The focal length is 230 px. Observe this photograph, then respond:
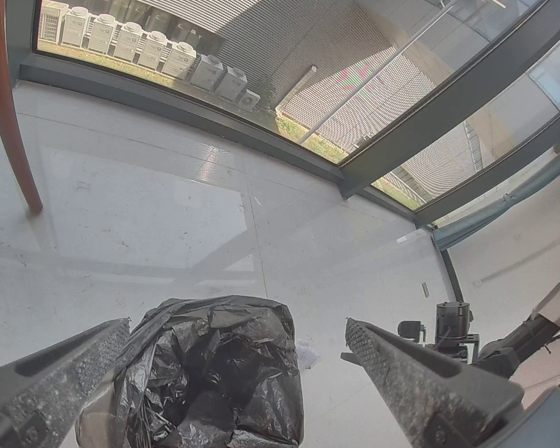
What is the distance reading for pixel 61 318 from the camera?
0.885ft

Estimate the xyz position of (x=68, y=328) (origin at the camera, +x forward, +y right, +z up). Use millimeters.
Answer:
(273, -354, -193)

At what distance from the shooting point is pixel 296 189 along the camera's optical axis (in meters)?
0.968

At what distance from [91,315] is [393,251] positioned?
1578mm

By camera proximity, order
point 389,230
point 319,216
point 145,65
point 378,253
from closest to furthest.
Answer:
point 145,65, point 319,216, point 378,253, point 389,230

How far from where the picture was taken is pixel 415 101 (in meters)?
0.948

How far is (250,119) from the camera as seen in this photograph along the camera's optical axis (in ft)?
2.725

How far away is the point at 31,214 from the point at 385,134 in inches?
53.48

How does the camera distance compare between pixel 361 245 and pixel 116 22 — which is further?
pixel 361 245

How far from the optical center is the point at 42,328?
0.239 m

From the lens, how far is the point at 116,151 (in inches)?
18.61

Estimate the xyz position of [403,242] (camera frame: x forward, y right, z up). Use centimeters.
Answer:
(172.1, 95.3, -14.4)

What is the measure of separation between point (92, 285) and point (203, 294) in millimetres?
240

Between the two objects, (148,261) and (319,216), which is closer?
(148,261)

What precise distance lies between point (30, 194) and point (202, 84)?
0.606 meters

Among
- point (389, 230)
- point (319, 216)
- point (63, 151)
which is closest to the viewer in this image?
point (63, 151)

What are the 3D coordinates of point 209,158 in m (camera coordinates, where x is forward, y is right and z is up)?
(0.697, -0.221, 0.212)

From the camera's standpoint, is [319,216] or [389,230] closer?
[319,216]

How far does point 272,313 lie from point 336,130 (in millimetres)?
941

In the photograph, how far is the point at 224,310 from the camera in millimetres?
254

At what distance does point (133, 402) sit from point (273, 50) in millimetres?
852

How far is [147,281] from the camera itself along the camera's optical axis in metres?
0.415

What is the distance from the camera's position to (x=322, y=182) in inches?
46.19
